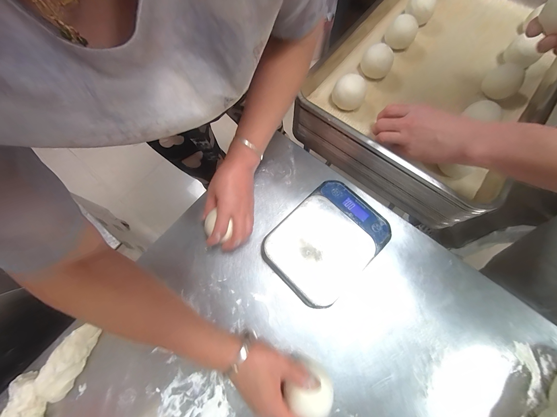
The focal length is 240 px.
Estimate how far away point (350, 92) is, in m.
0.43
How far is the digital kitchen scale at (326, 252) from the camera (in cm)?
42.2
